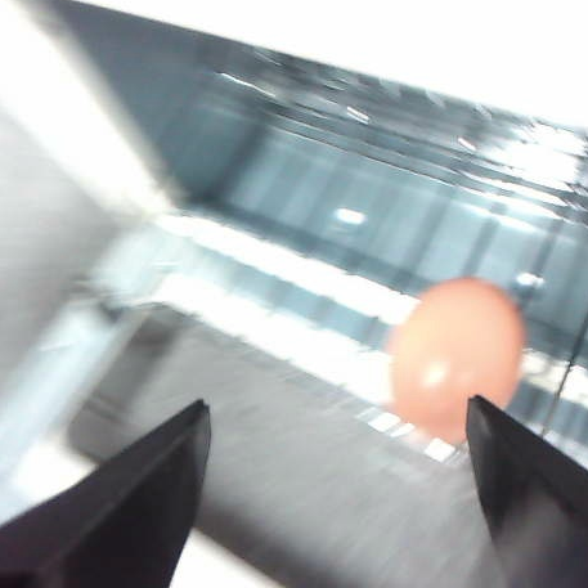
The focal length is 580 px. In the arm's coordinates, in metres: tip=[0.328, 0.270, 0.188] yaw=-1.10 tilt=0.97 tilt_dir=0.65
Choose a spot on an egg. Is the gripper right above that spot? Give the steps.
Egg: pixel (456, 357)
Going straight down, the gripper lands at: (425, 542)
Offset right in the picture ≈ 0.024 m
Offset up in the picture ≈ 0.044 m
Picture right, in the arm's axes = (cos(yaw), sin(yaw)) = (cos(-1.10), sin(-1.10)) = (0.454, -0.891)
Picture up, in the arm's axes = (-sin(yaw), cos(yaw)) = (0.891, 0.454)
Move = offset right × picture right + offset up × picture up = 0.024 × (0.454, -0.891) + 0.044 × (0.891, 0.454) = (0.050, -0.001) m
Goal = tip + move = (0.328, 0.270) + (0.050, -0.001) = (0.378, 0.269) m
Length of the move = √(0.050² + (-0.001)²) = 0.050 m
Lined up (within 0.02 m)? 0.050 ≥ 0.02, so no
